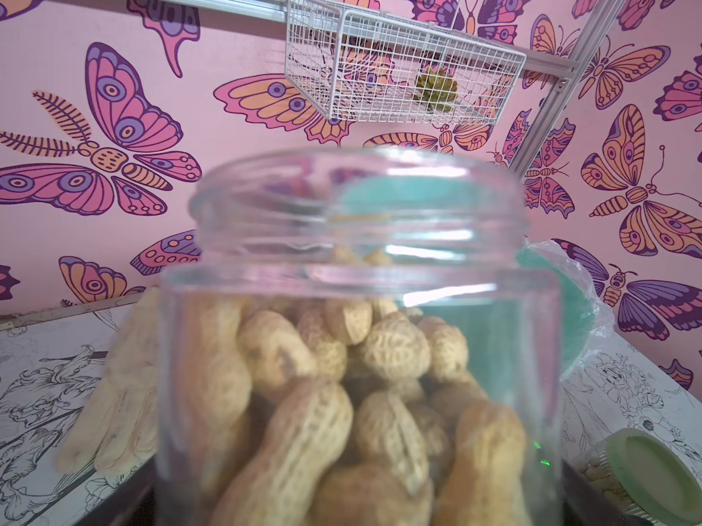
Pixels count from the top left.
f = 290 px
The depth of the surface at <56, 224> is 402 millimetres.
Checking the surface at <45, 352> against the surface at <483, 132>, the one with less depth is the surface at <45, 352>.
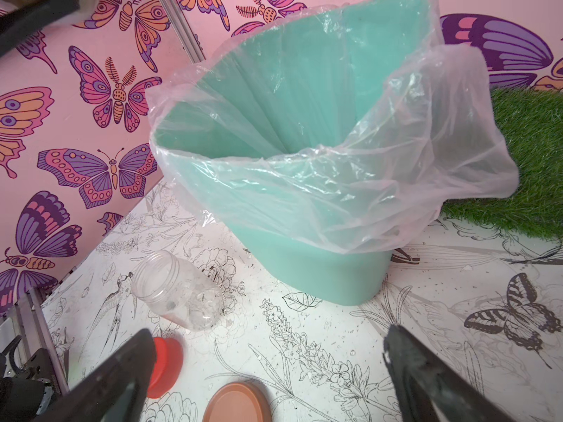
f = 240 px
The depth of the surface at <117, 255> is 541 millimetres.
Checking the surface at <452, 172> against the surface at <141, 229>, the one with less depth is the surface at <452, 172>.
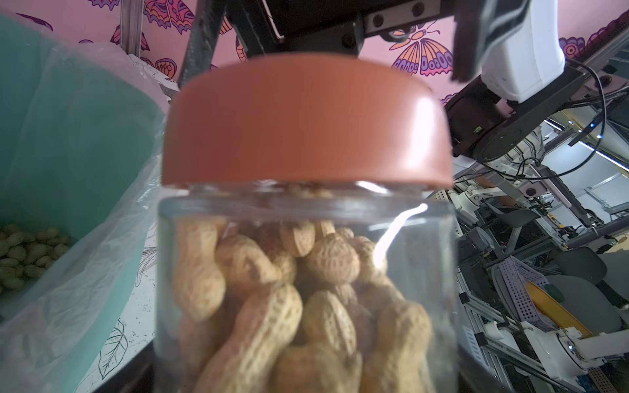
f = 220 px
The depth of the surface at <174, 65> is 661 millimetres.
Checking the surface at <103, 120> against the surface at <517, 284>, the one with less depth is the surface at <103, 120>.
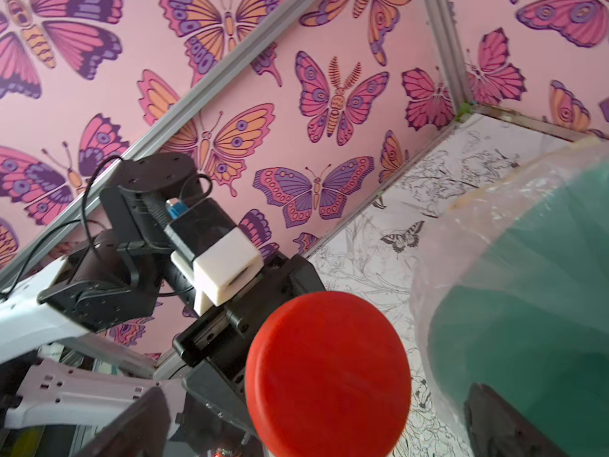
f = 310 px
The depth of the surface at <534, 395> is 339 millimetres.
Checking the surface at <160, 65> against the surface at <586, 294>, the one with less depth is the surface at <586, 294>.
